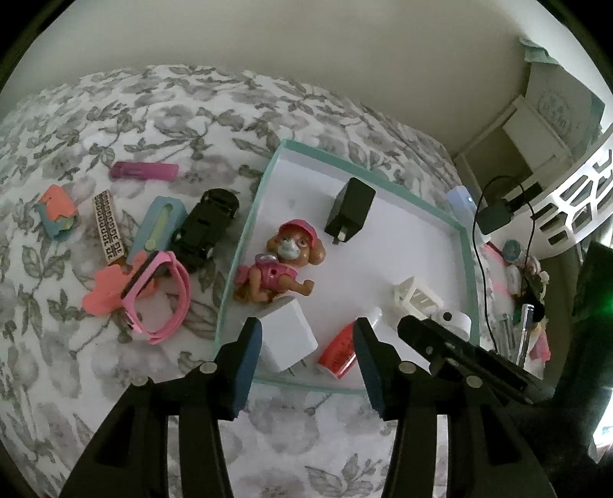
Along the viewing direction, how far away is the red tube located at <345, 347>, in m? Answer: 0.178
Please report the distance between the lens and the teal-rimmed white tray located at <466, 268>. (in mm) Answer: 272
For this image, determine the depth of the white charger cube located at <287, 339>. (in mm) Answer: 154
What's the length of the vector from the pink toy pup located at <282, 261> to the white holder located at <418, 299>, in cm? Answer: 14.0
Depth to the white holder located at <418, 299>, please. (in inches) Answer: 8.4
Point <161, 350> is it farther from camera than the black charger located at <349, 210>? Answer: no
